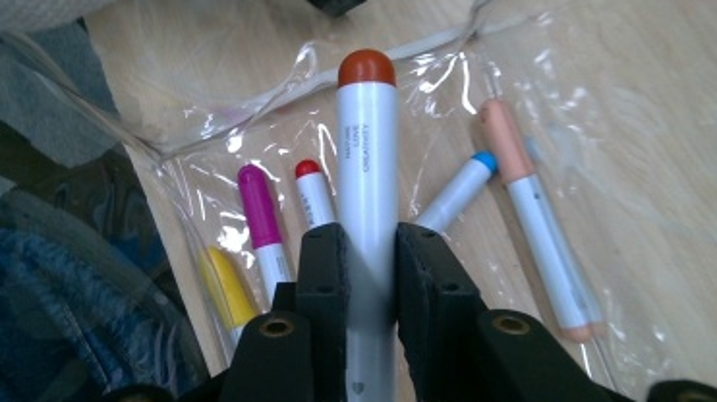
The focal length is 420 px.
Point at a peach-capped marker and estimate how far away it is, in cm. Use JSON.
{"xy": [574, 306], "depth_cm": 21.1}
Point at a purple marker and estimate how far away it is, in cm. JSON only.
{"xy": [256, 201], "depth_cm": 22.9}
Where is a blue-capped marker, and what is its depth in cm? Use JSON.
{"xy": [464, 186], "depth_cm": 22.3}
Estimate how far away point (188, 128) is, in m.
0.248
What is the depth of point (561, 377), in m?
0.060
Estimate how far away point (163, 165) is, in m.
0.247
